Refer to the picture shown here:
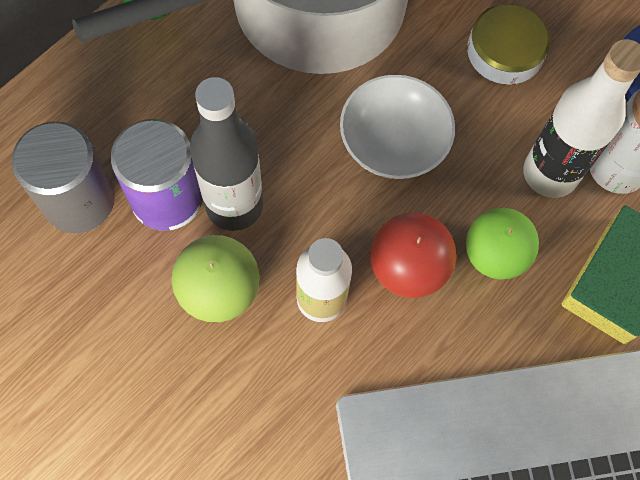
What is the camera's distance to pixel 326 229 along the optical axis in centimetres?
90.9

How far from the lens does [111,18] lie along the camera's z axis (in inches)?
32.55

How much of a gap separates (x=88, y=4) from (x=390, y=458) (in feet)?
2.803

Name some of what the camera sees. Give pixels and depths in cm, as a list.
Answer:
- can (157, 173): 80.6 cm

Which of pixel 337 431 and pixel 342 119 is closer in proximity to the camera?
pixel 337 431

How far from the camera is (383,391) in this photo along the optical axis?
0.843 meters

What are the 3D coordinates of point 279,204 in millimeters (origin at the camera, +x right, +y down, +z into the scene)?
(-42, -37, 917)

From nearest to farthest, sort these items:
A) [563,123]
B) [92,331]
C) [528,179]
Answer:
[563,123] → [92,331] → [528,179]

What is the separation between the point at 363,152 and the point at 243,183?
17.6cm

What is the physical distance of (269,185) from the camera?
0.924m

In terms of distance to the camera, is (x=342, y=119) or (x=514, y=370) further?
(x=342, y=119)

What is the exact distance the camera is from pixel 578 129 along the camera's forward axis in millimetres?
794

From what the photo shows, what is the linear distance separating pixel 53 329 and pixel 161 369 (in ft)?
0.375

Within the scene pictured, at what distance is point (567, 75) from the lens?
38.43 inches

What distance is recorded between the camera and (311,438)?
2.751ft

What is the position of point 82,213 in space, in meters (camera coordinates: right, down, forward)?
(-0.229, -0.026, 0.856)

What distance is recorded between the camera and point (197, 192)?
877 mm

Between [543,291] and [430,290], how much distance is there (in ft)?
0.428
